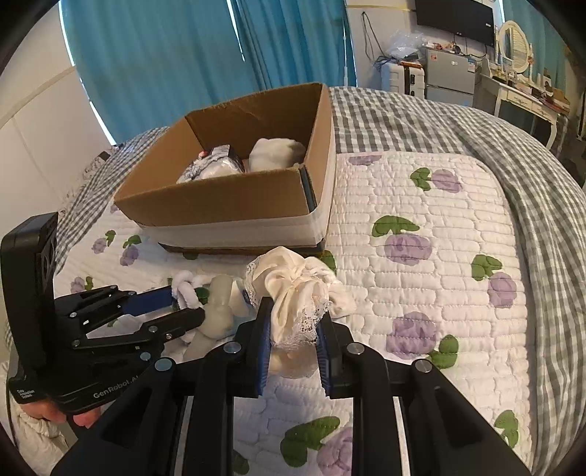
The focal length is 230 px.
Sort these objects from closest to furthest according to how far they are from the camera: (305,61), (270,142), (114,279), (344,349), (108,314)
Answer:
(344,349), (108,314), (270,142), (114,279), (305,61)

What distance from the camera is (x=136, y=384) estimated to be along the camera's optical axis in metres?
0.048

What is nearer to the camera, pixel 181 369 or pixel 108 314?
pixel 181 369

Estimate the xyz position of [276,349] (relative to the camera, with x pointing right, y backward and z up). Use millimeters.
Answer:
(-8, -101, -54)

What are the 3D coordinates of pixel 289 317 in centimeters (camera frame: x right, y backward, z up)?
(-0.2, -10.4, -3.8)

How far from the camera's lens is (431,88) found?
3.649 ft

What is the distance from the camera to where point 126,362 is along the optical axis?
8.9 centimetres

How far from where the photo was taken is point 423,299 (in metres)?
0.169

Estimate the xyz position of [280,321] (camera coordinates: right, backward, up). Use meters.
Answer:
(-0.006, -0.104, -0.040)

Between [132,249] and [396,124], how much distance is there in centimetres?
48.3

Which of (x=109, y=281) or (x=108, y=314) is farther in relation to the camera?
(x=109, y=281)

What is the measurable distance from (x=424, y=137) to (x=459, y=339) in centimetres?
30.3

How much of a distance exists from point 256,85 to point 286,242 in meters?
2.196

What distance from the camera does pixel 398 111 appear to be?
352mm

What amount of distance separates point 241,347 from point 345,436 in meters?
0.108

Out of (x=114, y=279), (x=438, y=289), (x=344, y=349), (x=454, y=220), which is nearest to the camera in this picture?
(x=344, y=349)

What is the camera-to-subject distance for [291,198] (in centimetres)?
15.4

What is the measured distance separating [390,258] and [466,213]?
11.9cm

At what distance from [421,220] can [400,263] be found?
61mm

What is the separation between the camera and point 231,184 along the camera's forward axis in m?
0.151

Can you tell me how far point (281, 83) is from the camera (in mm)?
1804

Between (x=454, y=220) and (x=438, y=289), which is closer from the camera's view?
(x=438, y=289)

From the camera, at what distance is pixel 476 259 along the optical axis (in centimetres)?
17.5
